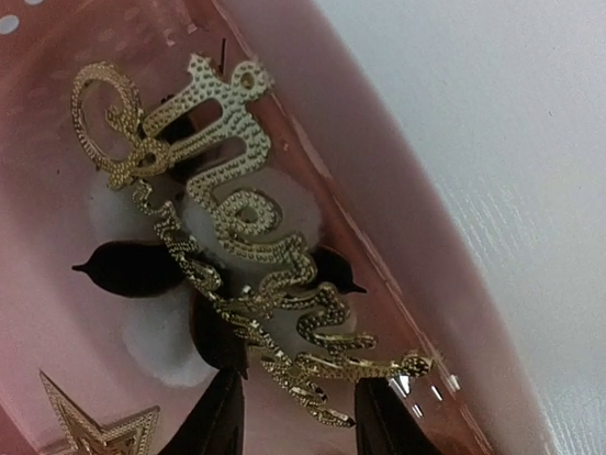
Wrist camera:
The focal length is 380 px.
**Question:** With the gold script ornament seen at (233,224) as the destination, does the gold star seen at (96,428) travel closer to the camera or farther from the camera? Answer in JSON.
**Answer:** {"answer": "closer"}

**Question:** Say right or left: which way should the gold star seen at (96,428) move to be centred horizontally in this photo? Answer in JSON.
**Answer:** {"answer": "right"}

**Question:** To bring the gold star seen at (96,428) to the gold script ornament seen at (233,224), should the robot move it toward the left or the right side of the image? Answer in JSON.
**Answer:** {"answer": "right"}

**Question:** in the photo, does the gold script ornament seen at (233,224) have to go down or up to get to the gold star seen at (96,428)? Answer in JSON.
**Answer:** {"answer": "down"}

